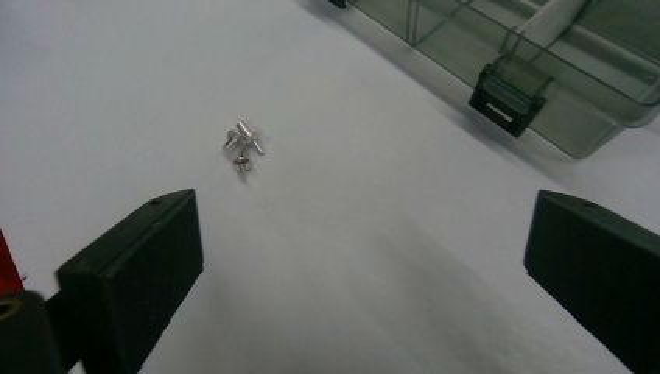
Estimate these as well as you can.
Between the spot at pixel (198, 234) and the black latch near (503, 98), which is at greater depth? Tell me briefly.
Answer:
It would be the black latch near (503, 98).
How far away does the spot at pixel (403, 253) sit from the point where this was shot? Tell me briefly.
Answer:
The camera is 5.5 inches from the spot at pixel (403, 253).
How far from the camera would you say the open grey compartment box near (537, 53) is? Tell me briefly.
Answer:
Close to 4.7 inches.
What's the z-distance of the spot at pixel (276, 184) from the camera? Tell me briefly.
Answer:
6.3 inches, roughly.
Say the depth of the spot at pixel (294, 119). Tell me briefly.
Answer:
About 6.8 inches.
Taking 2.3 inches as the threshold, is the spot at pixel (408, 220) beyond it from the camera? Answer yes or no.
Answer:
Yes.
